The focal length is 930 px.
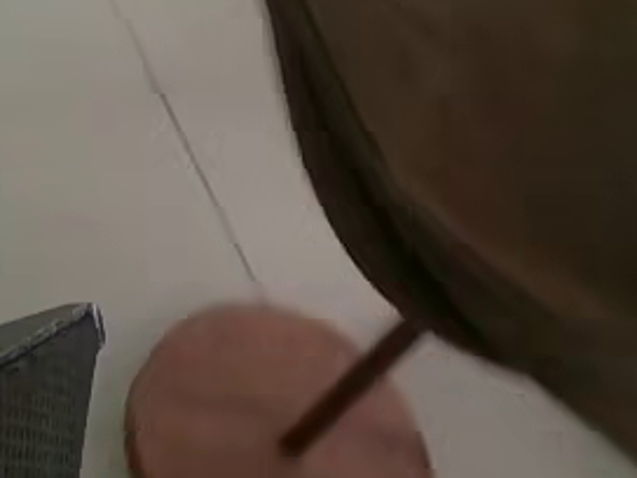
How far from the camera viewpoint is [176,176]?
46.7 centimetres

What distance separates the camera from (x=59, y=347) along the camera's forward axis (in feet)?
0.288

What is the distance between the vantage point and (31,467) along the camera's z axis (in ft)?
0.263

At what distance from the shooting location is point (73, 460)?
0.094 m

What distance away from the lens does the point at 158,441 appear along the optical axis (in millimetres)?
357

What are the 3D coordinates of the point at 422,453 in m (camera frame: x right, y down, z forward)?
(0.049, 0.101, 0.432)

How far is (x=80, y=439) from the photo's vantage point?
0.316ft

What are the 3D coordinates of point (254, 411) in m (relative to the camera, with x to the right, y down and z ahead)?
(-0.028, 0.074, 0.394)

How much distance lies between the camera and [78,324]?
93 mm

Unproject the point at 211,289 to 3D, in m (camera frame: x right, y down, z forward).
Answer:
(-0.050, 0.024, 0.435)

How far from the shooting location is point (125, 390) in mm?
373

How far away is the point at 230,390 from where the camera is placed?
0.395 meters
